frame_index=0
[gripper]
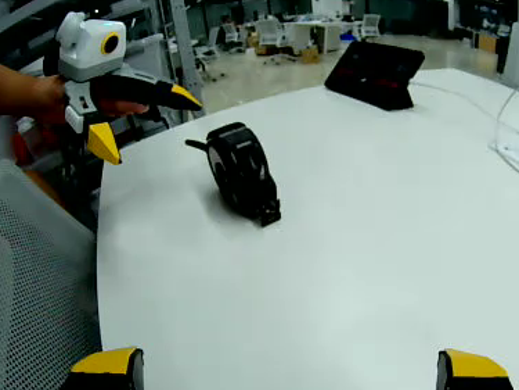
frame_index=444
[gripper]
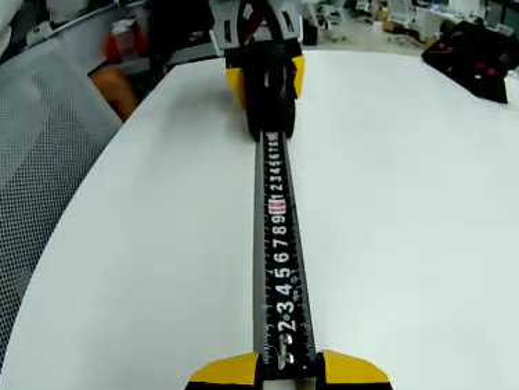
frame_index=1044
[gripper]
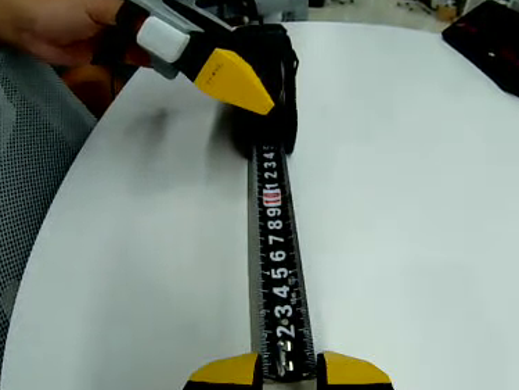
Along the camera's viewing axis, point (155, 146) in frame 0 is 53.0 cm out.
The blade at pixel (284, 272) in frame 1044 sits 13.1 cm from the camera.
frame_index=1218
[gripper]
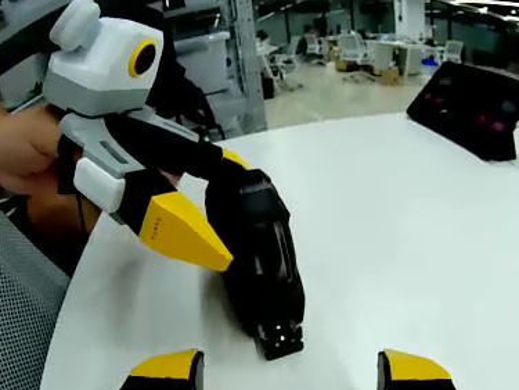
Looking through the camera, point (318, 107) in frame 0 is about 55.0 cm away.
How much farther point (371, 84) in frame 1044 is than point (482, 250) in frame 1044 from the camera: 14.0 cm.
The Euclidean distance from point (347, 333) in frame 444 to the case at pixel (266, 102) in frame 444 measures 19.3 cm.
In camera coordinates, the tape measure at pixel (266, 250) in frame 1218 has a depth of 15.7 cm.
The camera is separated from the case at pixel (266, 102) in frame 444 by 24.8 cm.
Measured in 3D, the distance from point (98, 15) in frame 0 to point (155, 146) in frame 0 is 183.8 cm.
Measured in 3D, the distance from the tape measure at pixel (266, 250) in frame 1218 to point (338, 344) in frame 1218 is 7.7 cm.
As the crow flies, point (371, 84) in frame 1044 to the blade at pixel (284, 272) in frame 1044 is 25.1 cm.
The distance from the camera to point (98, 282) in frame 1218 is 24.4 cm.
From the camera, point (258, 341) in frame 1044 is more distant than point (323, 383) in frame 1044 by 5.5 cm.
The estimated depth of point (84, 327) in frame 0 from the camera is 24.6 cm.
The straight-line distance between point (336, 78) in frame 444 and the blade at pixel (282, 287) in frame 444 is 35.6 cm.
